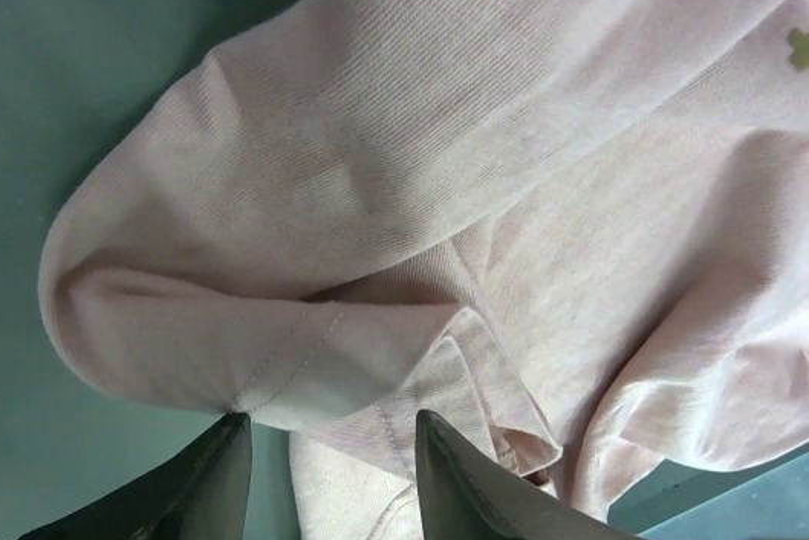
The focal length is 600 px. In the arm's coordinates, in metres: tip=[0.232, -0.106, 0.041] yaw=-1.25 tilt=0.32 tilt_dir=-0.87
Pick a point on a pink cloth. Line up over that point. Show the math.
Pink cloth: at (508, 245)
Going straight down, the gripper lands at: (300, 348)
Gap right in the image ≈ 0.060 m
Gap up in the image ≈ 0.023 m
Image right, in the arm's axes = (cos(yaw), sin(yaw)) = (cos(-1.25), sin(-1.25)) = (0.315, -0.949)
Image up, in the arm's axes = (-sin(yaw), cos(yaw)) = (0.949, 0.315)
Move = gap right · image right + gap up · image up = 0.060 · (0.315, -0.949) + 0.023 · (0.949, 0.315) = (0.041, -0.050) m
Target = tip + move = (0.232, -0.106) + (0.041, -0.050) = (0.273, -0.156) m
Distance to move = √(0.041² + (-0.050)²) = 0.065 m
Lined up before moving (within 0.02 m)? 0.065 ≥ 0.02, so no
